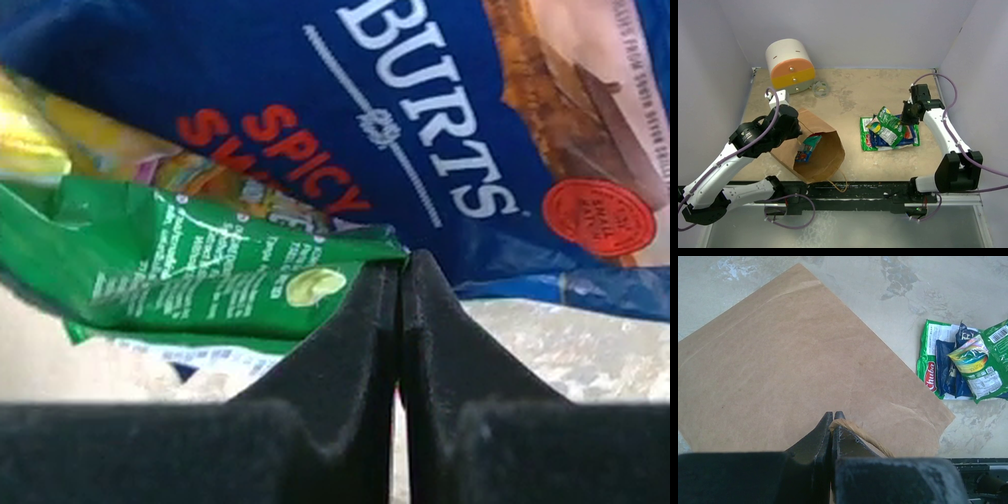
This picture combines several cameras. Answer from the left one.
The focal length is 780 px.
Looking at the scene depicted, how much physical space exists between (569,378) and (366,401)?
243 millimetres

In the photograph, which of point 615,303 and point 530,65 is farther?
point 615,303

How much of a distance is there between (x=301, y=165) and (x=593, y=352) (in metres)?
0.15

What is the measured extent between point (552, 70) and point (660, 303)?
80mm

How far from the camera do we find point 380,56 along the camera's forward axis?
18.4cm

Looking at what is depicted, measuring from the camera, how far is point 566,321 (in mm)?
289

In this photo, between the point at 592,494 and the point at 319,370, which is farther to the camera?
the point at 319,370

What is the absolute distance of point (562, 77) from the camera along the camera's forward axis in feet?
0.58

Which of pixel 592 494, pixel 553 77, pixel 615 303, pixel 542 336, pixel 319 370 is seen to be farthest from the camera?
pixel 542 336

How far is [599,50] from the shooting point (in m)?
0.17

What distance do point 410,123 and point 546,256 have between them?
2.17 inches

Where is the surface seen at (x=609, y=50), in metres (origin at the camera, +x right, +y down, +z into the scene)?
(0.063, -0.046, 0.169)

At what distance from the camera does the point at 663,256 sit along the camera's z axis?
0.19 meters

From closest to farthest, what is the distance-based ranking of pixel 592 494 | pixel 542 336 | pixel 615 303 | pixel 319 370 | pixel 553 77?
pixel 592 494
pixel 319 370
pixel 553 77
pixel 615 303
pixel 542 336

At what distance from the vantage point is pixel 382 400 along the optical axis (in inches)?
3.30

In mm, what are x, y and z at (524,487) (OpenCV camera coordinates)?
(8, 10, 33)

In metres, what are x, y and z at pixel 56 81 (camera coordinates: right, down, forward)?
(-0.068, -0.042, 0.193)

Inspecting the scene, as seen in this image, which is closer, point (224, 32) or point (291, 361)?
point (291, 361)

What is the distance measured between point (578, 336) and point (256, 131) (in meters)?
0.16

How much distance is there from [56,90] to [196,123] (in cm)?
3.4

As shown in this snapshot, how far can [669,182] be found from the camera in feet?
0.59

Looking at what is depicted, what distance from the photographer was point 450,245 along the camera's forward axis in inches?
8.73

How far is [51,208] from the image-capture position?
0.512ft
